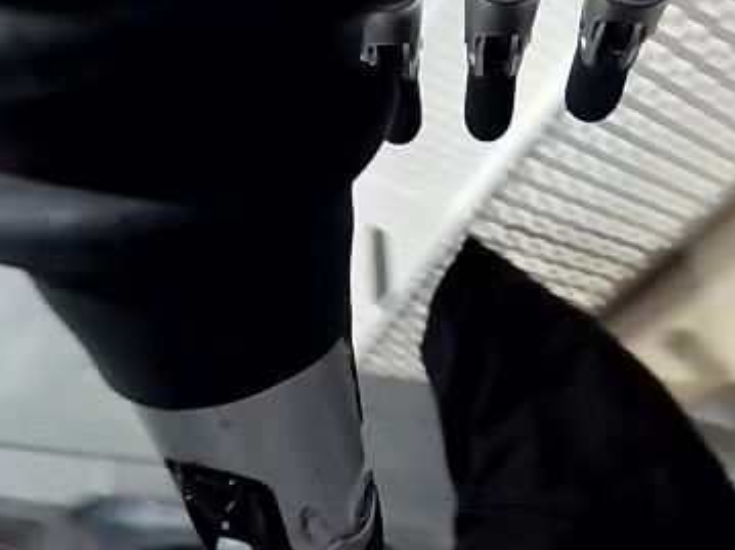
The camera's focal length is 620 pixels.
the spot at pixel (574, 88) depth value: 6.2 inches
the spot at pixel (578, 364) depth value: 5.9 inches
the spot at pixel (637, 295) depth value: 14.2 inches
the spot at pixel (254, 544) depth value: 4.0 inches
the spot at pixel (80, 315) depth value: 2.5 inches
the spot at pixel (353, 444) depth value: 3.9 inches
